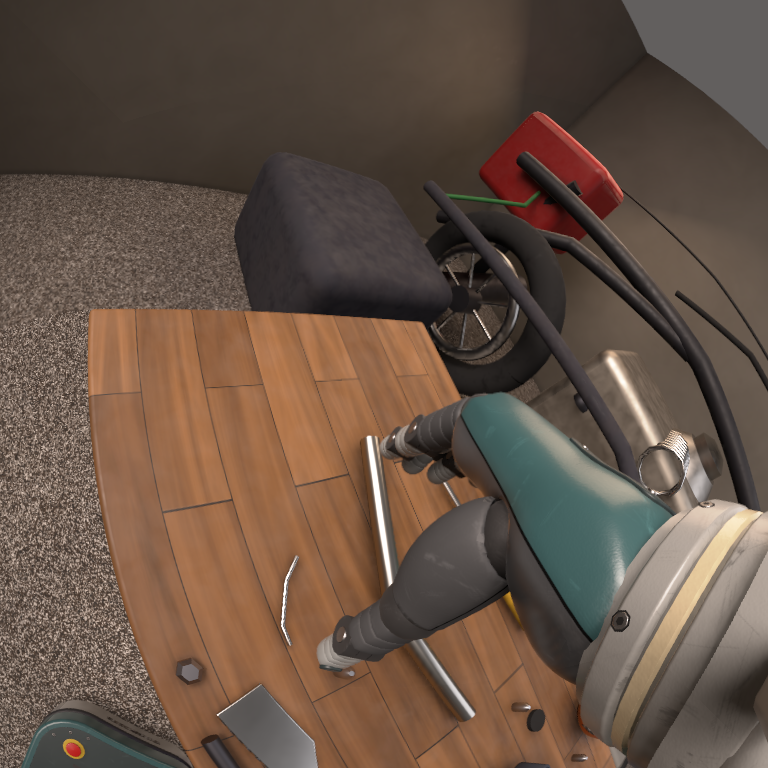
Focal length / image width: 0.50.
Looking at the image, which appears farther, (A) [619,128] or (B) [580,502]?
(A) [619,128]

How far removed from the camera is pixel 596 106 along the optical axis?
201.8 centimetres

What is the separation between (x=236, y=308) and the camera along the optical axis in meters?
1.491

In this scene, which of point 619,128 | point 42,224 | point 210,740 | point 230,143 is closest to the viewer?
point 210,740

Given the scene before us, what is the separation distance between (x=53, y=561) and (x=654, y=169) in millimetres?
3438

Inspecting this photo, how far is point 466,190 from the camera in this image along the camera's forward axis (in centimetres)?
257.8

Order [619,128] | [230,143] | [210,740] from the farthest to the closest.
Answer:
[619,128] → [230,143] → [210,740]

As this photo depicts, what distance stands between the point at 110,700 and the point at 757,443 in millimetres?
3066

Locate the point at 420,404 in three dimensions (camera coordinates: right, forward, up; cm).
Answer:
(6.1, 64.4, -3.4)

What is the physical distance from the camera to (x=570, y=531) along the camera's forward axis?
0.227 feet

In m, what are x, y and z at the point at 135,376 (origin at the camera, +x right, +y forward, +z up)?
(-0.289, 0.386, 0.009)

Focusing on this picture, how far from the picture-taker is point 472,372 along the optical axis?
5.469ft

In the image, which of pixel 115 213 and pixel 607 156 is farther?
pixel 607 156

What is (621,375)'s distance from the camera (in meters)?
1.220

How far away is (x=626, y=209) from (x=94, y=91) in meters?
3.052

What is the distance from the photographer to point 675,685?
0.033 m

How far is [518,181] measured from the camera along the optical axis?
1.697 meters

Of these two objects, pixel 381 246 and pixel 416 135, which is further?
pixel 416 135

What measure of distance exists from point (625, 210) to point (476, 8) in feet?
5.149

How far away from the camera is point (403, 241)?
1.406m

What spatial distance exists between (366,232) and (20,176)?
5.790ft

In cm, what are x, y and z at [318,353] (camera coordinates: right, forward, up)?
(-9.8, 57.3, 4.6)

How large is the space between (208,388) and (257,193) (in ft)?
4.002
